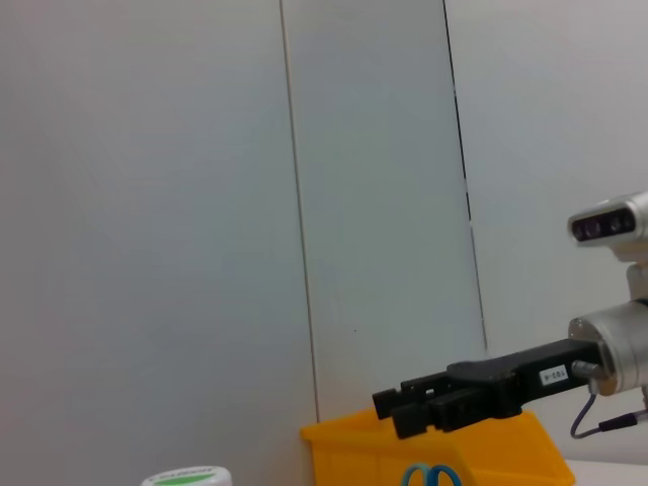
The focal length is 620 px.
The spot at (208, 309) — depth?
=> 567 mm
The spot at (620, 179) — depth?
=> 863 mm
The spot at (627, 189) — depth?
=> 858 mm
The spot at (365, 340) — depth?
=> 739 mm
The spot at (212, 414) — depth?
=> 554 mm
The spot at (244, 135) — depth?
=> 633 mm
